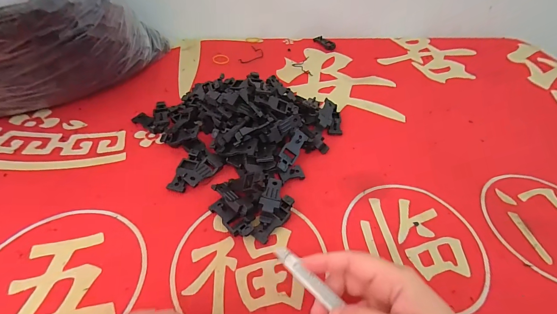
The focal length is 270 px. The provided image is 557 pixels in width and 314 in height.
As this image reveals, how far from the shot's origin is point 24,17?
262 mm

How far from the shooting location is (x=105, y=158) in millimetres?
330

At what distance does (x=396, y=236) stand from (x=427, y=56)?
1.488 feet

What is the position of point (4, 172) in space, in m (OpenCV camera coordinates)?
(-0.310, 0.018, 0.307)

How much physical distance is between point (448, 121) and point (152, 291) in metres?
0.45

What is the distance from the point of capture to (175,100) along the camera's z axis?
0.40 m

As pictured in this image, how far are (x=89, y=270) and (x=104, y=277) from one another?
0.02m

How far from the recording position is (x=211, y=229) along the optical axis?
0.27 meters

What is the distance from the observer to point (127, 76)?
43.2cm

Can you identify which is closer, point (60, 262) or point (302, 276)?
point (302, 276)

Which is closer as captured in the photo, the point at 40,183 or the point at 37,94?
the point at 40,183

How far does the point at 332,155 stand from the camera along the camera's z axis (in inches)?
13.95

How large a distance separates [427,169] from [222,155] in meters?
0.26

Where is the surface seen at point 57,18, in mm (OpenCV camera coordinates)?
(-233, -146, 286)

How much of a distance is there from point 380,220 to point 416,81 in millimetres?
324

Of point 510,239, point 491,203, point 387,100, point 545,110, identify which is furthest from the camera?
point 545,110

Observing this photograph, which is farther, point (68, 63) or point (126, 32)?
point (126, 32)

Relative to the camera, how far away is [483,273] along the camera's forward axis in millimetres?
260

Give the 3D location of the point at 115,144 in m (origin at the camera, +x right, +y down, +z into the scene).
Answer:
(-0.207, -0.015, 0.346)

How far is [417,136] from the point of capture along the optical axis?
39.4 centimetres

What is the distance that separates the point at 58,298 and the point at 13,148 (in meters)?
0.22

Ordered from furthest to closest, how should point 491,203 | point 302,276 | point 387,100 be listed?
point 387,100
point 491,203
point 302,276

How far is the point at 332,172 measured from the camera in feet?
1.10
